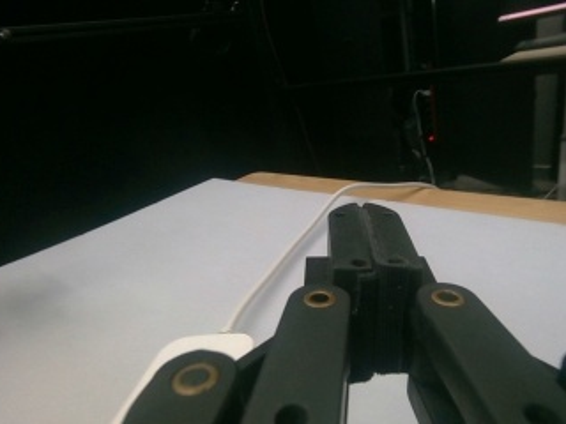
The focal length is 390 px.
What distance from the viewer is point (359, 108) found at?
1.603 meters

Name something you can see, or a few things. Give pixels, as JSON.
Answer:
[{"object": "cable", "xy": [287, 257]}, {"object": "power strip", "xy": [202, 347]}]

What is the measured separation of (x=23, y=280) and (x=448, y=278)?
0.501 metres

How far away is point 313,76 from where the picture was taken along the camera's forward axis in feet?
5.179

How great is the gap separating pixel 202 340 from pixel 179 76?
843 millimetres

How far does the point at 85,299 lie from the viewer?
0.428 metres

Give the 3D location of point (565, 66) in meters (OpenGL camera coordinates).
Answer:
(0.680, 0.353, -0.860)

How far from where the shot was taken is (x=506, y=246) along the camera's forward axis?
0.344 meters

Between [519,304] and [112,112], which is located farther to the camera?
[112,112]

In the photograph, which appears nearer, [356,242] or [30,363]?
[356,242]

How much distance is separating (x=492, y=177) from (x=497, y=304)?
1.978m

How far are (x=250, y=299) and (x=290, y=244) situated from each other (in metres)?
0.098

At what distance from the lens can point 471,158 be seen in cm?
203.7

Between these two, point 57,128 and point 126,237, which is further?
point 57,128

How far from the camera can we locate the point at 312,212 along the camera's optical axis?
0.519 m

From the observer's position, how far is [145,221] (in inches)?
24.66

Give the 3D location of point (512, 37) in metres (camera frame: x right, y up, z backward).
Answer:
(0.895, 0.682, -1.414)

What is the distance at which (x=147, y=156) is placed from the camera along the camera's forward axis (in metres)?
0.935
